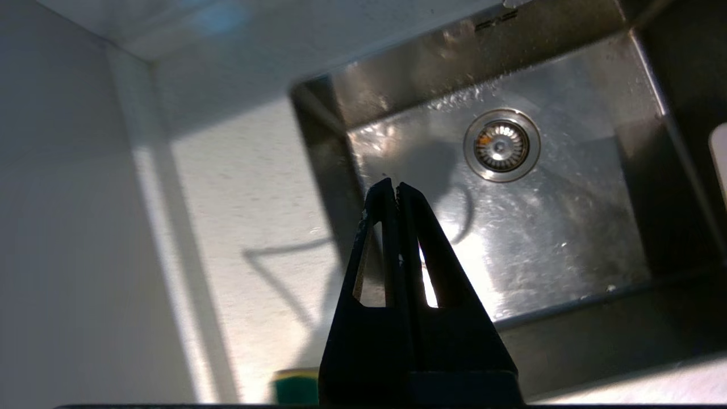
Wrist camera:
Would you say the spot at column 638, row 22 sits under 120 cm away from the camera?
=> yes
